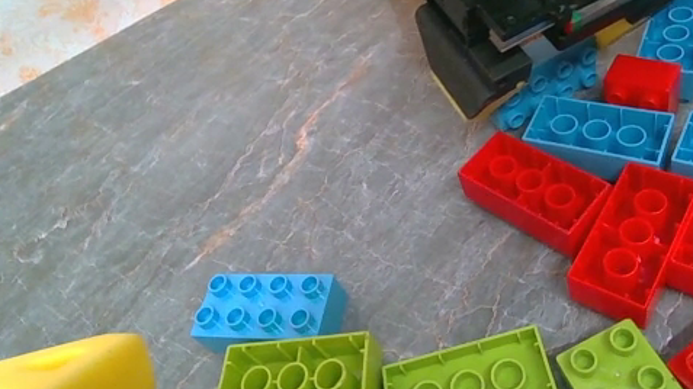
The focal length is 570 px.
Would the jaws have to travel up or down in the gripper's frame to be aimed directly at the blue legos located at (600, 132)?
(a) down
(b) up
a

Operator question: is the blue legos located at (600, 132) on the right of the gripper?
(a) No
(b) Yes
b

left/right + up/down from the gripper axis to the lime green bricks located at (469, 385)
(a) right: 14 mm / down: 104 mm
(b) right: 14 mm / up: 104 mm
a

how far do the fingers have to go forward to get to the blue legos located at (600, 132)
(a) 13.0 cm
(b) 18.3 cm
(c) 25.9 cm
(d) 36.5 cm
b

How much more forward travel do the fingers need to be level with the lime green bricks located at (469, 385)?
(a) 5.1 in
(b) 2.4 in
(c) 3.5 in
c

